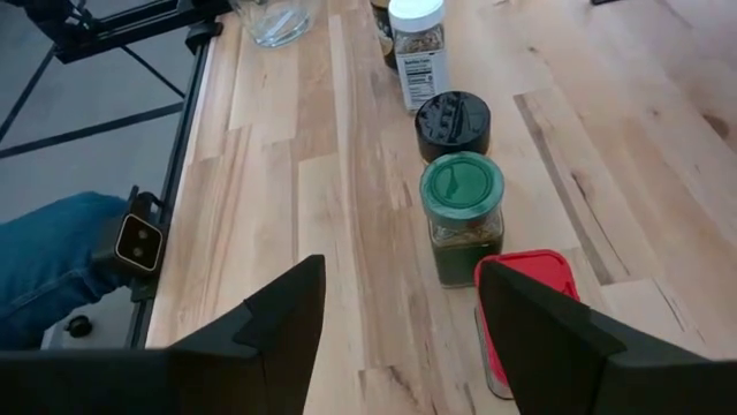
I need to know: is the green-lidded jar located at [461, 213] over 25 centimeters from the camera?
No
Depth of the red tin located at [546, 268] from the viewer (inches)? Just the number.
7.6
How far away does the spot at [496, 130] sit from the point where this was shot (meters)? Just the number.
0.348
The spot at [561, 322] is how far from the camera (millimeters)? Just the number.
69
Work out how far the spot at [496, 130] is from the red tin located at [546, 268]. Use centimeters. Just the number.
18.9
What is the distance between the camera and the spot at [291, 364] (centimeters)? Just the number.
7.4
